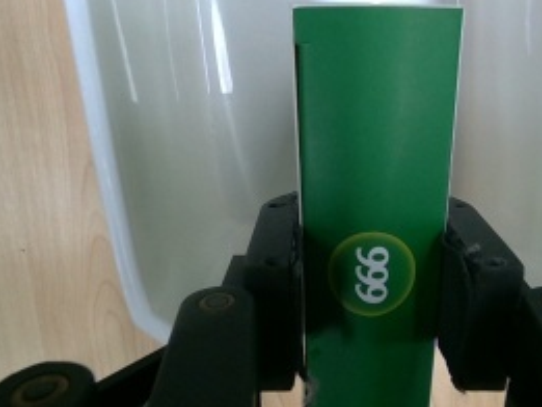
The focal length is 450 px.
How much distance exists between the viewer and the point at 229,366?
59 mm

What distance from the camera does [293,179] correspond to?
275mm

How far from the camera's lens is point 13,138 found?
11.14 inches

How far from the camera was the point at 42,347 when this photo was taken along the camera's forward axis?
0.312 m

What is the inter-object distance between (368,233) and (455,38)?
3.9cm

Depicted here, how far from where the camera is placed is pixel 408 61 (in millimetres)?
77

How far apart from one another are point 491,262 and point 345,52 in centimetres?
4.5

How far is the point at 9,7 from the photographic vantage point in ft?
0.877

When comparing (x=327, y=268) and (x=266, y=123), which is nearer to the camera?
(x=327, y=268)

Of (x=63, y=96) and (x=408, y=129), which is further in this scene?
(x=63, y=96)

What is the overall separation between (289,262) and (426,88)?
4.0cm

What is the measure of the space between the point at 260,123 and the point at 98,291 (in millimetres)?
149

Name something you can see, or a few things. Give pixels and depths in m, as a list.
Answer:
- green box (376, 146): 0.082 m

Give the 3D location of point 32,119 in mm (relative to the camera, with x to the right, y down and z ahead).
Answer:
(-137, -49, 280)

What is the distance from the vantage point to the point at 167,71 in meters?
0.260

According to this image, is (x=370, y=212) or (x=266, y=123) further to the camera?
(x=266, y=123)

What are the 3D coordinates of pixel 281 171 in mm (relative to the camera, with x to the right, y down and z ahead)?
(7, -19, 274)

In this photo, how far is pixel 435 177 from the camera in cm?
8.3
